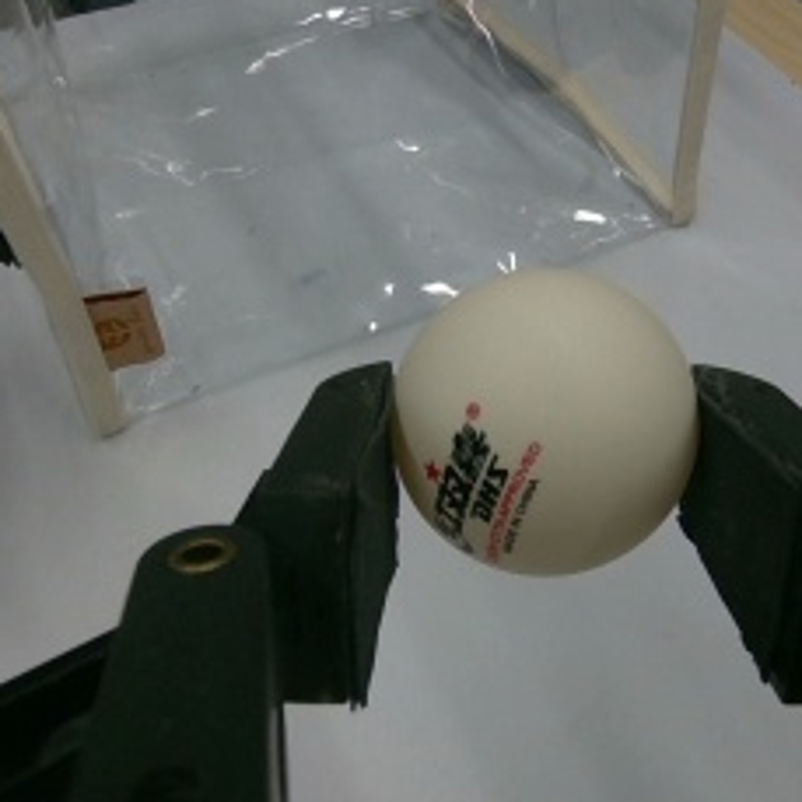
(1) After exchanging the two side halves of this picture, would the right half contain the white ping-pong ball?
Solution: no
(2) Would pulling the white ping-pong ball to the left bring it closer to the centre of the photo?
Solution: yes
